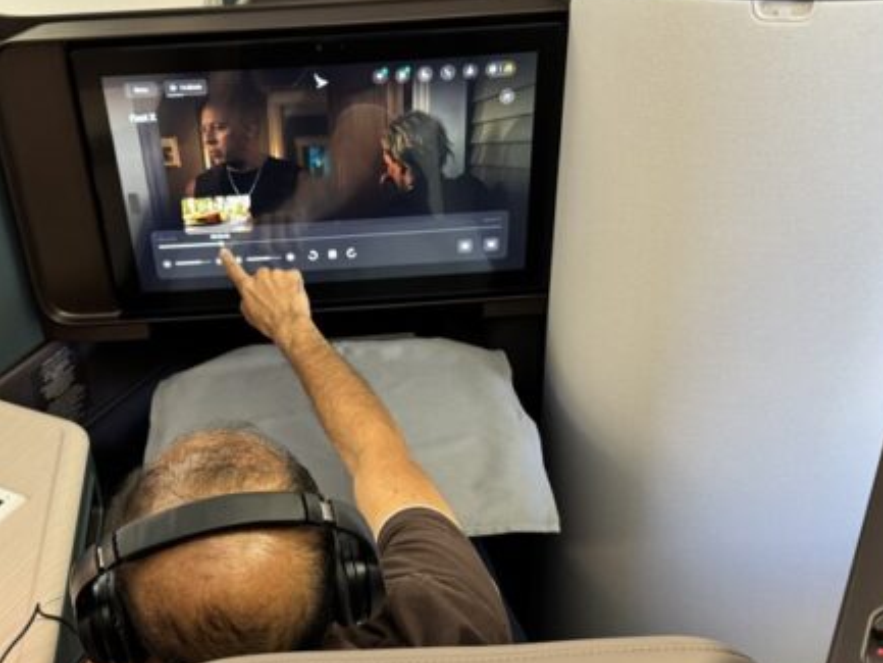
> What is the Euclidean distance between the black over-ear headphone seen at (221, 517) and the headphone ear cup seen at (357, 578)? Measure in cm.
12.2 cm
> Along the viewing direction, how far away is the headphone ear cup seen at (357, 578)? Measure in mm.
1062 mm
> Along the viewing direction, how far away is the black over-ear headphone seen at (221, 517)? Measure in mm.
1000 mm
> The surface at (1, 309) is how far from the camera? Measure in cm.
156.9 cm
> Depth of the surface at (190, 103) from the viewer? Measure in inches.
55.2 in
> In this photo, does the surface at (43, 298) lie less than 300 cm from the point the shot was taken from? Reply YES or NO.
YES
